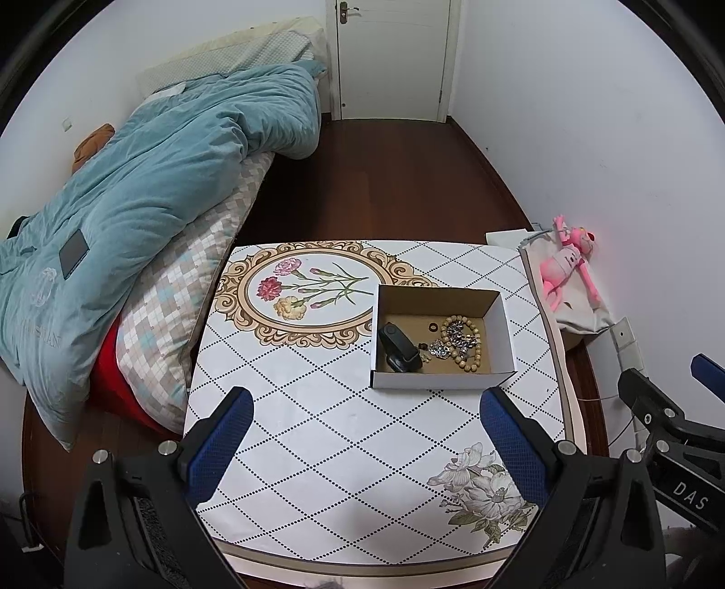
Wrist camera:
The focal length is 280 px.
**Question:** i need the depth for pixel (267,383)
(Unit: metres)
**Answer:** Roughly 0.362 m.

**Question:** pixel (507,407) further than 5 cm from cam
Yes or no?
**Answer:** Yes

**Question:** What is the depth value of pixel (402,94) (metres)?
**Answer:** It's 1.670 m away.

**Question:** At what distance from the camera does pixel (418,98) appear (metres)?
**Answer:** About 1.700 m from the camera.

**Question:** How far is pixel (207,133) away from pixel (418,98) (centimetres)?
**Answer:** Approximately 192.8 cm.

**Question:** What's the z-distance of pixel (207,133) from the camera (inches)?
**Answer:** 17.7 in, roughly.

